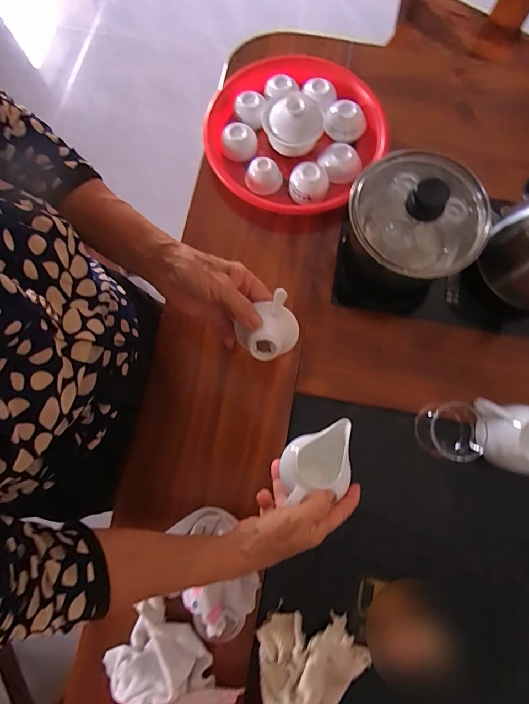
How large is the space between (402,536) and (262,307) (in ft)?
1.060

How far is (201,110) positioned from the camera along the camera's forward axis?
1443 mm

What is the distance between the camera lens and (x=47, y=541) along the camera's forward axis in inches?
12.91

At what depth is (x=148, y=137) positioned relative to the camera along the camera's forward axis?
149.4 centimetres

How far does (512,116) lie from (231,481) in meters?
0.686

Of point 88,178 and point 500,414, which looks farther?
point 500,414

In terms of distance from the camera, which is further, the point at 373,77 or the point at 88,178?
the point at 373,77

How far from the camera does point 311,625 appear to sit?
0.440 meters

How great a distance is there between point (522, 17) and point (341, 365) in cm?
128.7

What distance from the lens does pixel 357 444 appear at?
487 mm

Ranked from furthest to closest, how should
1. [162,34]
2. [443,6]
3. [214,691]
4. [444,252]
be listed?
[162,34]
[443,6]
[444,252]
[214,691]

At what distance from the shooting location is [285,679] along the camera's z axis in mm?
413

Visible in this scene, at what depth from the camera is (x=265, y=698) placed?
40.6cm

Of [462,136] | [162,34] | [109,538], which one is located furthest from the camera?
[162,34]

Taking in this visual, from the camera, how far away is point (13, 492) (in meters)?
0.364

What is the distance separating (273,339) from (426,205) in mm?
232

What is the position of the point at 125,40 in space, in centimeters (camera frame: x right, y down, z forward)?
(-55.5, -125.2, 155.4)

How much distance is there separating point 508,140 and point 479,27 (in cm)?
81.3

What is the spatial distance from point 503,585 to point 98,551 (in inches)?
17.63

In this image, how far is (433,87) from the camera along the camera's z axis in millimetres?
609

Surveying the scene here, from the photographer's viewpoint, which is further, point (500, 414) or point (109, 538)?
point (500, 414)

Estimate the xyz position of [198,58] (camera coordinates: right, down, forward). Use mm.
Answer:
(-260, -1163, 1527)

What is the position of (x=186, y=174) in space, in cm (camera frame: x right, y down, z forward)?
(-30.1, -69.3, 151.1)
